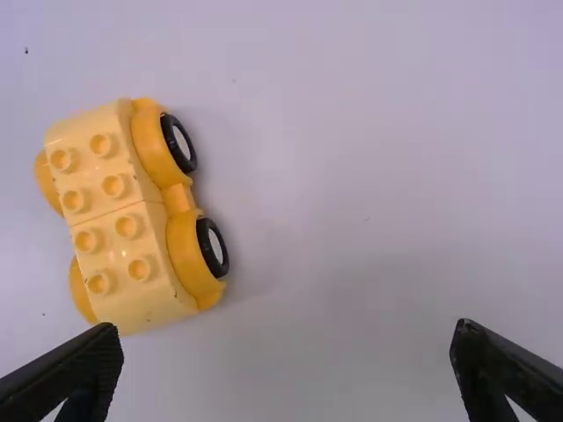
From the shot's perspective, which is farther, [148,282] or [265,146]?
[265,146]

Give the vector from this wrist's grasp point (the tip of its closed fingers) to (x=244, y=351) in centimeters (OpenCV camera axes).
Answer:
(-1.8, 2.8, 6.5)

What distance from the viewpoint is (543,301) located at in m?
0.150

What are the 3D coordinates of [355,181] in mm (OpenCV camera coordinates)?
(33, -15, 158)

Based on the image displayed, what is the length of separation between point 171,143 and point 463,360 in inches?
4.85

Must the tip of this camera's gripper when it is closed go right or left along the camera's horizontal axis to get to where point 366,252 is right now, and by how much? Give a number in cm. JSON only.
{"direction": "right", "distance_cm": 3.7}

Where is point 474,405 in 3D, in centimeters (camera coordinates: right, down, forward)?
(4.7, 4.7, 8.3)

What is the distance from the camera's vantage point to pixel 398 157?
157 mm

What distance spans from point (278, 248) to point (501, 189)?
0.340 feet

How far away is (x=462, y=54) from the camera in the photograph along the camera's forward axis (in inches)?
6.14

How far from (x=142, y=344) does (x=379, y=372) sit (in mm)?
111

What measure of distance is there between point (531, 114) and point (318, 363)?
14.8 cm

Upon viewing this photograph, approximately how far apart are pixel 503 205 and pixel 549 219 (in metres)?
0.020

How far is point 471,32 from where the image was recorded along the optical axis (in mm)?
156

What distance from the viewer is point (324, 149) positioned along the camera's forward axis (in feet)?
0.523

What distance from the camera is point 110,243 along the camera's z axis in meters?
0.124

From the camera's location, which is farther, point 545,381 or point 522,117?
point 522,117

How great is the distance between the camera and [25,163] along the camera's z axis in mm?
171

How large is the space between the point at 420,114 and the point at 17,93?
19.8 cm

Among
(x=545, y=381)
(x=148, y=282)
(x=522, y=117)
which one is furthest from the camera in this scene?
(x=522, y=117)

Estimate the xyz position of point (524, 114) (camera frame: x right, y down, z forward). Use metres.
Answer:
(0.108, -0.045, 0.153)

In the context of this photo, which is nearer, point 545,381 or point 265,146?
point 545,381

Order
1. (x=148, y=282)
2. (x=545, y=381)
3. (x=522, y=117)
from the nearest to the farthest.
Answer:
(x=545, y=381) → (x=148, y=282) → (x=522, y=117)

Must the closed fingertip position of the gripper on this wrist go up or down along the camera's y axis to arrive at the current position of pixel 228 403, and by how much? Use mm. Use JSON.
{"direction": "down", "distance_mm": 53}

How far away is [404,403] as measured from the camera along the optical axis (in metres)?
0.153

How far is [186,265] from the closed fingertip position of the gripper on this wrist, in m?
0.050

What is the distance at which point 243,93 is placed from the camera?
163 mm
